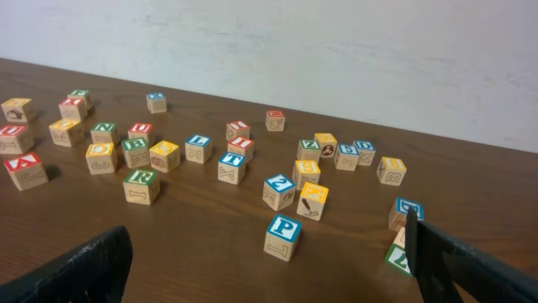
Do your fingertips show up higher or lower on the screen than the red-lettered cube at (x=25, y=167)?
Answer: Lower.
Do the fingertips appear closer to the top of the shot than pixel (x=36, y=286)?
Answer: Yep.
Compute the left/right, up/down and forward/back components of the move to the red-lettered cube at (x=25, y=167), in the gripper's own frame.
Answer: Left 0.284m; down 0.078m; forward 0.206m.
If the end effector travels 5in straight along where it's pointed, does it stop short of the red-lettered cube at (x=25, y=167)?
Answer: Yep.
